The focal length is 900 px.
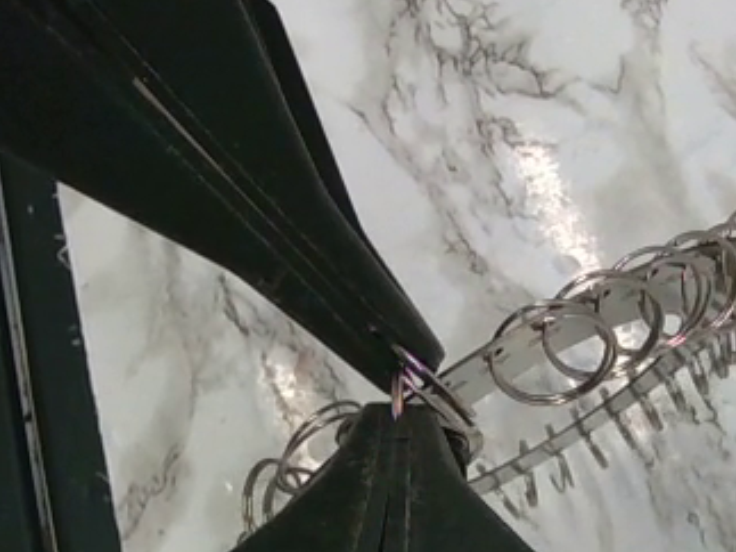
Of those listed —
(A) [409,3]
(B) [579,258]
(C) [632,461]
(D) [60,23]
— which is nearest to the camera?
(D) [60,23]

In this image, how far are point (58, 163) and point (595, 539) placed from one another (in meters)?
0.256

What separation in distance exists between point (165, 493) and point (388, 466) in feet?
0.893

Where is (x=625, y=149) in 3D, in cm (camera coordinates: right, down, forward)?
(10.5, -5.2, 36.0)

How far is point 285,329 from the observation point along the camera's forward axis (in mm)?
373

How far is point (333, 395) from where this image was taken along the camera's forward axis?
359mm

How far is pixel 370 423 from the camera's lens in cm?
13.3

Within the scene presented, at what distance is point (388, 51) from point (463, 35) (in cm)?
3.4

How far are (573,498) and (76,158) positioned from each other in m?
0.252

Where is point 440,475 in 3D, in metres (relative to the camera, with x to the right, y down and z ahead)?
(0.009, 0.024, 0.108)

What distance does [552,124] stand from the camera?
37.2 cm

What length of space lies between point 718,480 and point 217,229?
0.247 m

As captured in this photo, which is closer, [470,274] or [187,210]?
[187,210]

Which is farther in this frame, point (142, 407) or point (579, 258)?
point (142, 407)

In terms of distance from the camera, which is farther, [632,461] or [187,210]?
[632,461]

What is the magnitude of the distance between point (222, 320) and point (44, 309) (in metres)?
0.088

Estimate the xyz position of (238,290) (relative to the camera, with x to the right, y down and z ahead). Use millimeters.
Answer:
(-54, 6, 384)

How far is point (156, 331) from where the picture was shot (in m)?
0.388

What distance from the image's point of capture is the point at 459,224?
1.209ft

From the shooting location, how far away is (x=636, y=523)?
31.3 cm

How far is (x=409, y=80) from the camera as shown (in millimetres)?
396

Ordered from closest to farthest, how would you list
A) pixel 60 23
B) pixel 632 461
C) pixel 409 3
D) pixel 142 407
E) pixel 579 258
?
pixel 60 23, pixel 632 461, pixel 579 258, pixel 142 407, pixel 409 3

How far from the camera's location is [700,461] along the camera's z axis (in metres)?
0.314
